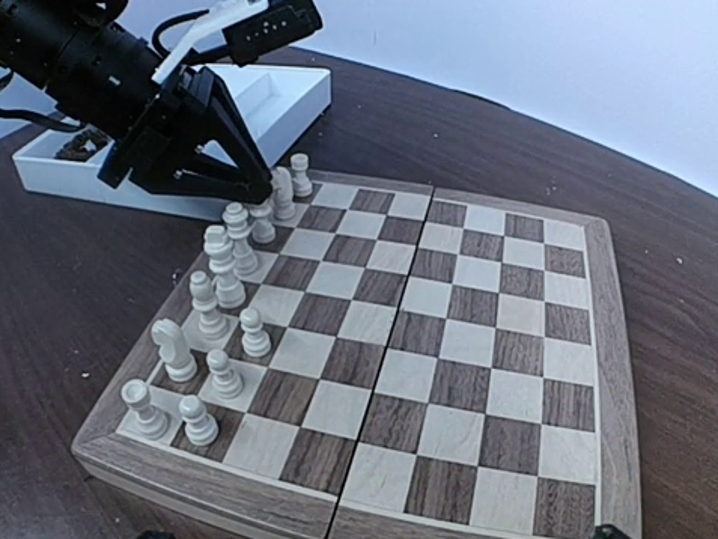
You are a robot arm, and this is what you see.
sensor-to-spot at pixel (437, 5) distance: 62.2 cm.
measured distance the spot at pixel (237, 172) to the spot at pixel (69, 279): 17.3 cm.
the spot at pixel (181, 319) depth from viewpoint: 29.8 cm.
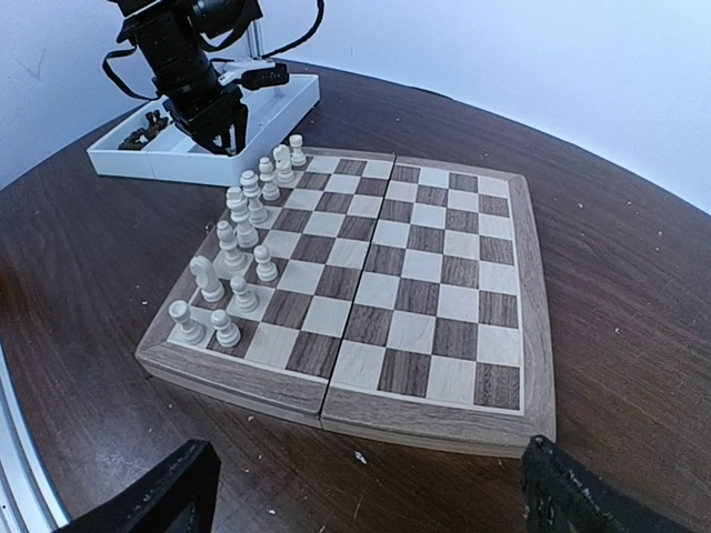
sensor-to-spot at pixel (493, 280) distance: 27.7 cm.
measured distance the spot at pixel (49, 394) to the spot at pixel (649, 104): 76.9 cm.
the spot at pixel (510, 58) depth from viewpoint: 49.9 cm.
